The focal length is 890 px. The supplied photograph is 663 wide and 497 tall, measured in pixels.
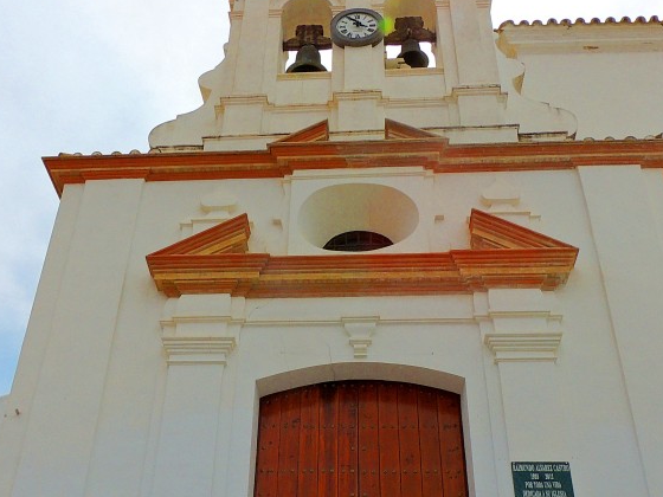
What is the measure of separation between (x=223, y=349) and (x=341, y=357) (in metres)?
0.98

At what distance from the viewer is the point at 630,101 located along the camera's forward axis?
38.2 ft

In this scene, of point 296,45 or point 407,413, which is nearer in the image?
point 407,413

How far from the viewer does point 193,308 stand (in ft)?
24.7

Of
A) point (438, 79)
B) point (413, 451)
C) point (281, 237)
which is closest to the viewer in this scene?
point (413, 451)

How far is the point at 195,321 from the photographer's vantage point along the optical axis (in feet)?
24.3

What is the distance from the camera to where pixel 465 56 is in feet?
32.8

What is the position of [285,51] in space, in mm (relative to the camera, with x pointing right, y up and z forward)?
(-551, 2360, 10824)

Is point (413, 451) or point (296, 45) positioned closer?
point (413, 451)

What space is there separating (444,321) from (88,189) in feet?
12.5

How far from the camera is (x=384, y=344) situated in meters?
7.33

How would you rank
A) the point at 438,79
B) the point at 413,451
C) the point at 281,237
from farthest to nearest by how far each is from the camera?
the point at 438,79
the point at 281,237
the point at 413,451

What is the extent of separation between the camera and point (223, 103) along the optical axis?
969 centimetres

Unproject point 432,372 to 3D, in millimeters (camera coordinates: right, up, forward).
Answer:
(820, -1004, 7158)

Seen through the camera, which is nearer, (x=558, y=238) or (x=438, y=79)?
(x=558, y=238)

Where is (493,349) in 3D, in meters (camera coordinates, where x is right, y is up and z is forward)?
(1.31, -0.82, 7.18)

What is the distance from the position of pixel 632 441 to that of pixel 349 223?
3.57 meters

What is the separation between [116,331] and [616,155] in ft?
16.2

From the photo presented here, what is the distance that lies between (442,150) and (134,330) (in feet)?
11.2

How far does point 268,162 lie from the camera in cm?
881

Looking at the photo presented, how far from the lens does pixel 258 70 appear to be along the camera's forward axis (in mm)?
10062

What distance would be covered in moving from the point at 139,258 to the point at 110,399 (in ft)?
5.05

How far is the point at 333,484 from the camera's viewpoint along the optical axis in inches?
268
